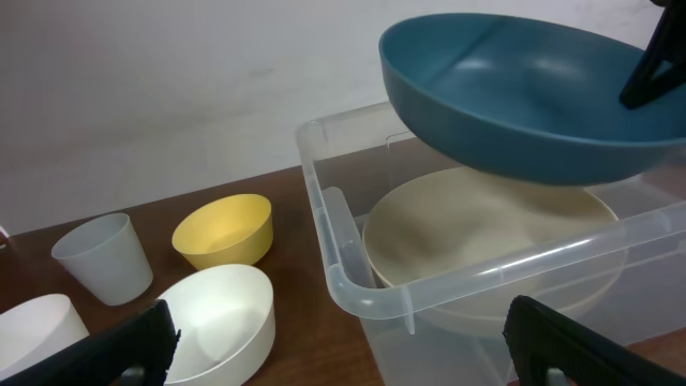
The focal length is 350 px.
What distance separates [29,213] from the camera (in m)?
0.632

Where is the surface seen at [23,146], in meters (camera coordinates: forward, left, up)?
(0.576, 0.538, 0.080)

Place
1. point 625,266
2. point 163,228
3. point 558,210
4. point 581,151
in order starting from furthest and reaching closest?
point 163,228 > point 558,210 > point 625,266 > point 581,151

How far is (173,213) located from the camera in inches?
22.64

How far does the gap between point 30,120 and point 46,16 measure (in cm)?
17.0

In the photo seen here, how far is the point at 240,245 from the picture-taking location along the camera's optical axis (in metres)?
0.371

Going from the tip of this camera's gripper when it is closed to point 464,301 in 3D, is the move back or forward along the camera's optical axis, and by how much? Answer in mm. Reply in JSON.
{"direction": "forward", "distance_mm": 79}

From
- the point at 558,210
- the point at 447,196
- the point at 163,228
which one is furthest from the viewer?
the point at 163,228

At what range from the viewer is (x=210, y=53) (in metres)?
0.537

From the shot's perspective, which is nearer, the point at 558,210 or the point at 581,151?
the point at 581,151

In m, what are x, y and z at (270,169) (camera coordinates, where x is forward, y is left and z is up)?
(0.637, 0.135, 0.044)

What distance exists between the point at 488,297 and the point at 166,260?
418mm

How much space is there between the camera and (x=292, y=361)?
286 mm

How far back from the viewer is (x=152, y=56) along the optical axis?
53.3 cm

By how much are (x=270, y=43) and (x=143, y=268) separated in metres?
0.369

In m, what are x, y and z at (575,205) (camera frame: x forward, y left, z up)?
(0.303, -0.202, -0.010)

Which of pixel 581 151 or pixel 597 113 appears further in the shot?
pixel 597 113

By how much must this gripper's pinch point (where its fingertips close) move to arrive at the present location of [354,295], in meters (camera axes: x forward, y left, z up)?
(0.064, -0.005, -0.013)

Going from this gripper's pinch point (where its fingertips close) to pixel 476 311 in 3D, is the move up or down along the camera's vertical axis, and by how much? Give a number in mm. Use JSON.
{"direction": "down", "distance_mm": 28}

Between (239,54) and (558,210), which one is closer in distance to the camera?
(558,210)

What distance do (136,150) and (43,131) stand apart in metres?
0.145

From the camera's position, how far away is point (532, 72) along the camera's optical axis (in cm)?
28.5

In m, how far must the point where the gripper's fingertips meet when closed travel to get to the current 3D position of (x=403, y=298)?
0.069

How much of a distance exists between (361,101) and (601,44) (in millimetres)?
374

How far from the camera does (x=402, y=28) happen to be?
9.82 inches

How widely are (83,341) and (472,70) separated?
29.9 cm

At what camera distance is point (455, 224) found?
0.355m
